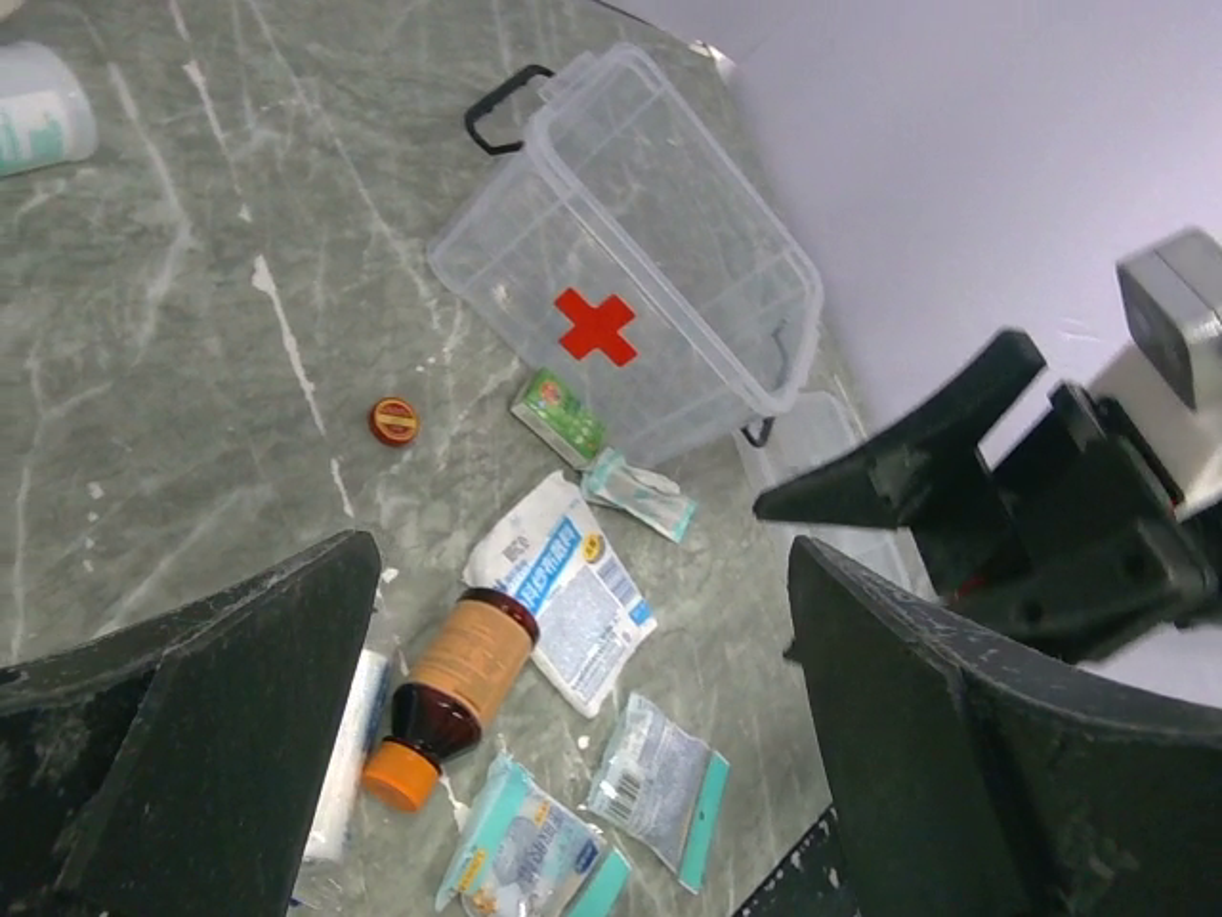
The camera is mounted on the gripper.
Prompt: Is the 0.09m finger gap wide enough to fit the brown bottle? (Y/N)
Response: Y

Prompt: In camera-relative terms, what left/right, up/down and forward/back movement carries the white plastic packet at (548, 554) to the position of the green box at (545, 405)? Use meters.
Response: 0.005m left, then 0.085m up, then 0.035m forward

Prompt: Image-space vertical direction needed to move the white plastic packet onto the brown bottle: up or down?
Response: Down

